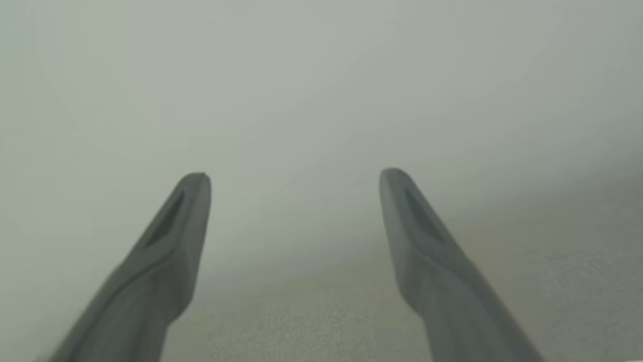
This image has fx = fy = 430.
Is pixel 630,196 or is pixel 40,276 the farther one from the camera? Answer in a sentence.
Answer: As for pixel 630,196 and pixel 40,276, the farther away is pixel 40,276.
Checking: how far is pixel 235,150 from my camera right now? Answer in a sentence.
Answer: The estimated depth of pixel 235,150 from the camera is 515 mm.
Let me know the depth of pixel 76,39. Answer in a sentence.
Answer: Pixel 76,39 appears at a camera distance of 429 mm.
